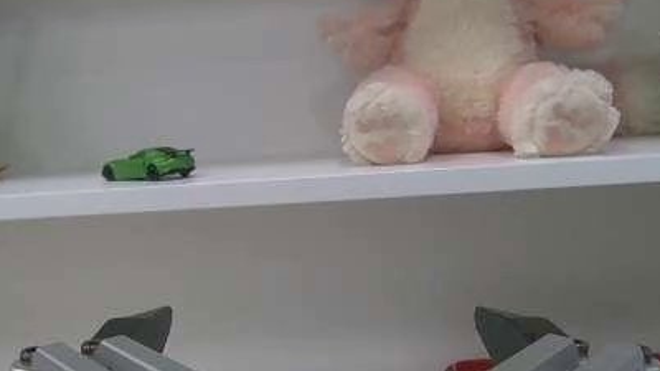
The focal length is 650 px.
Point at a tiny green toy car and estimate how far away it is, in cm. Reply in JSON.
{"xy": [152, 162], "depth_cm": 49.3}
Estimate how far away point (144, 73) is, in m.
0.696
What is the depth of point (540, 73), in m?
0.469
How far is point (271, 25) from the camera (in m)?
0.678
